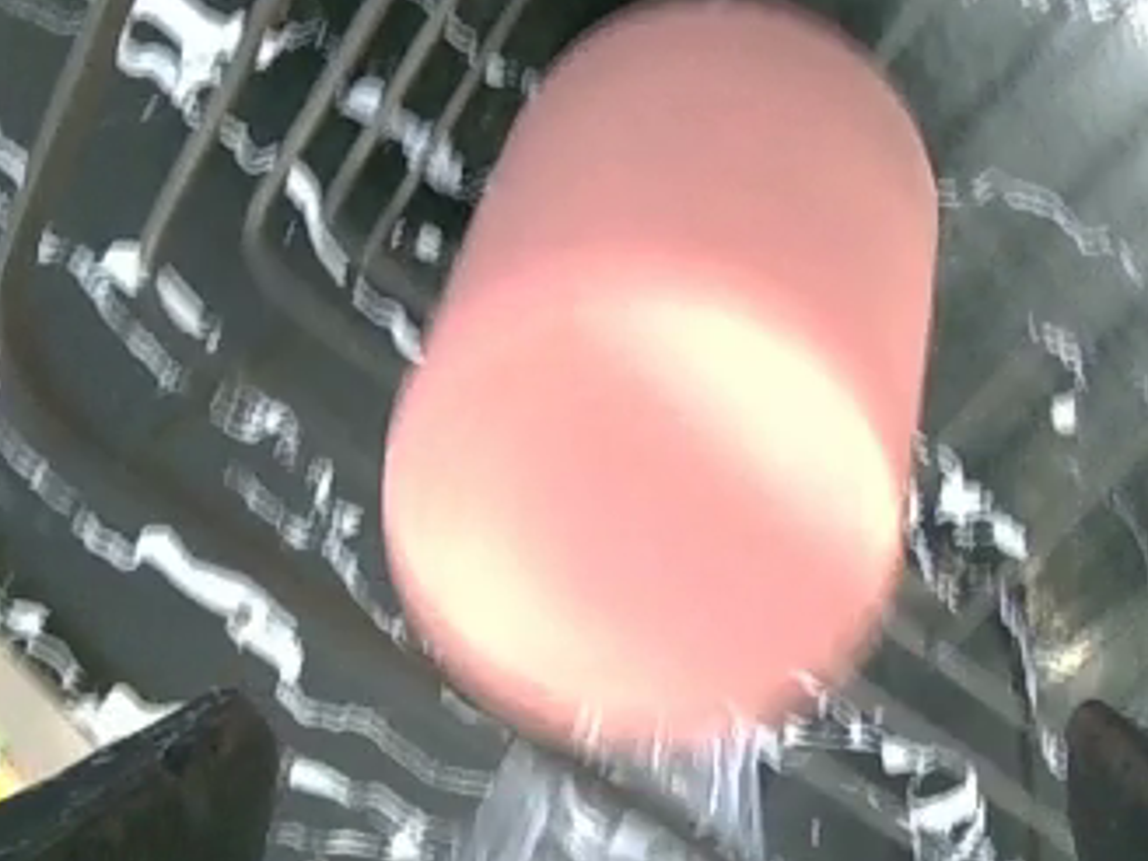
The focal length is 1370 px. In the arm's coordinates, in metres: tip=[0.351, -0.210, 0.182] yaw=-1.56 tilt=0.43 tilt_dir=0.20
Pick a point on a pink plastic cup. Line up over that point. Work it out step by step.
Pink plastic cup: at (659, 372)
Where the gripper would land: (685, 655)
Error right in the image ≈ -0.004 m
Error up in the image ≈ 0.035 m
Image right, in the arm's axes = (cos(yaw), sin(yaw)) = (cos(-1.56), sin(-1.56)) = (0.011, -1.000)
Image up, in the arm's axes = (-sin(yaw), cos(yaw)) = (1.000, 0.011)
Move = error right · image right + error up · image up = -0.004 · (0.011, -1.000) + 0.035 · (1.000, 0.011) = (0.035, 0.004) m
New position = tip + move = (0.351, -0.210) + (0.035, 0.004) = (0.386, -0.206) m
Distance to move = √(0.035² + 0.004²) = 0.035 m
Already lined up (within 0.02 m)? 0.035 ≥ 0.02, so no
